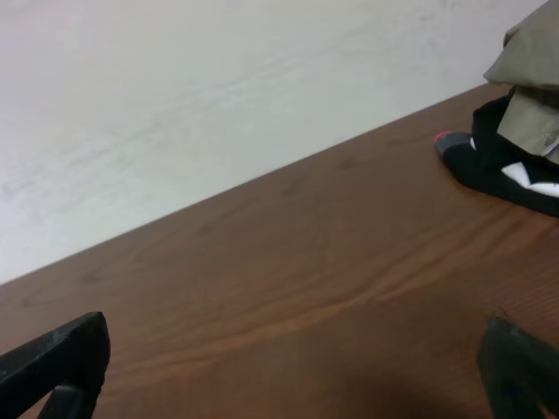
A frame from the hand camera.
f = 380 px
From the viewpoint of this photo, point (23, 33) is 19.8 in away.
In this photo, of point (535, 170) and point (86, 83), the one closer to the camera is point (535, 170).
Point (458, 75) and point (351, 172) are 9.1 in apart.
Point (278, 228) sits 18.3 in from the camera.
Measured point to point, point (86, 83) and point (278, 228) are 13.6 in apart.
